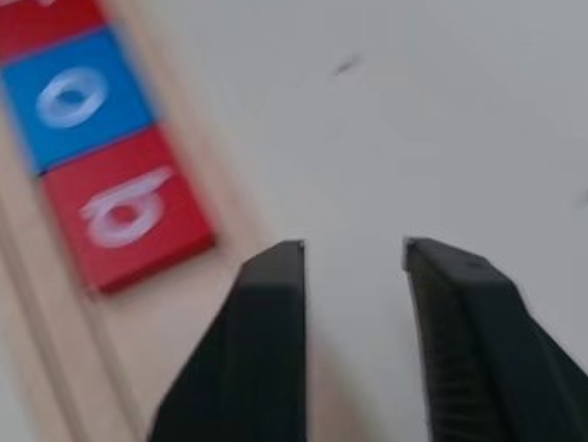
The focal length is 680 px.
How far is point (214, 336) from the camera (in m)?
0.074
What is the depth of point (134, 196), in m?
0.153
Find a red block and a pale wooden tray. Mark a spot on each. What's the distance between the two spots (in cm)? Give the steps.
Red block: pixel (128, 208), depth ≈ 15.2 cm
Pale wooden tray: pixel (97, 362), depth ≈ 14.6 cm
Offset across the image ≈ 3.3 cm
Depth offset = 15.2 - 14.6 = 0.6 cm
Distance = √(offset across the image² + depth offset²) = √(3.3² + 0.6²) = 3.4 cm
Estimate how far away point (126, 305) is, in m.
0.150
